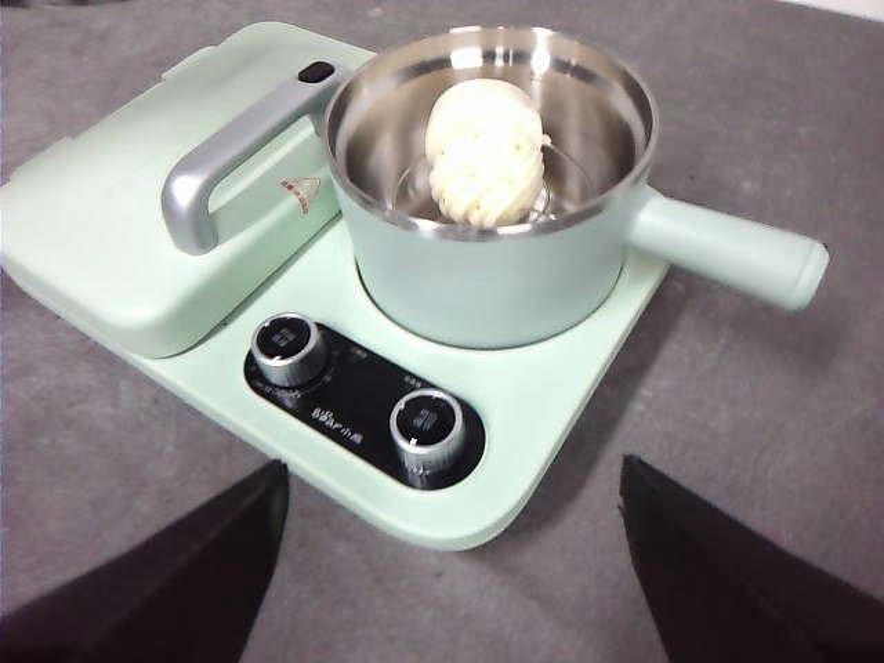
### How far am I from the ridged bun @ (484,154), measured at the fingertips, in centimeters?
The Euclidean distance from the gripper fingertips to the ridged bun @ (484,154) is 21.1 cm.

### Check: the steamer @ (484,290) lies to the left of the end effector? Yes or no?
No

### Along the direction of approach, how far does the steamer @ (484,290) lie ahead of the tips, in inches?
The remaining forward travel before the fingers are even with the steamer @ (484,290) is 6.6 in.

